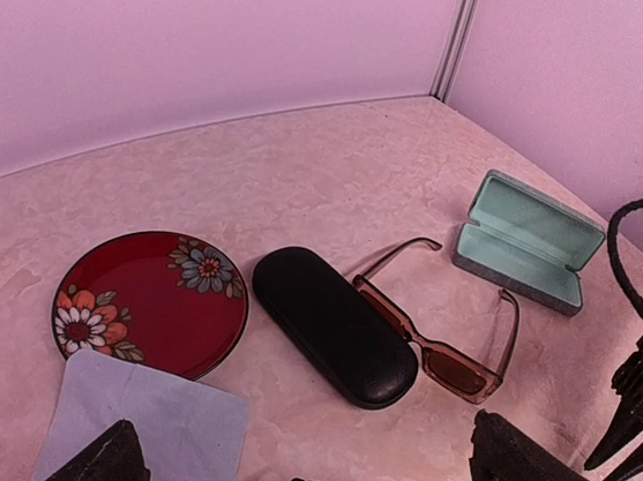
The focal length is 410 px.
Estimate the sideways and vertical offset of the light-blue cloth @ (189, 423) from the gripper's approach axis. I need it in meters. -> 0.077 m left, then 0.134 m down
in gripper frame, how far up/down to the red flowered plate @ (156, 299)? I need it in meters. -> 0.094 m down
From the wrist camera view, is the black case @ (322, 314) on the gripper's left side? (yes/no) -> No
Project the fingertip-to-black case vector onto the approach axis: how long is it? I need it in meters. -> 0.188 m
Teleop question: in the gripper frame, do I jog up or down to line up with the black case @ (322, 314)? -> Down
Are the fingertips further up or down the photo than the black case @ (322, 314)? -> Down
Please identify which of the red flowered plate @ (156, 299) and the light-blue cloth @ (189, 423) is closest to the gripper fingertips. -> The light-blue cloth
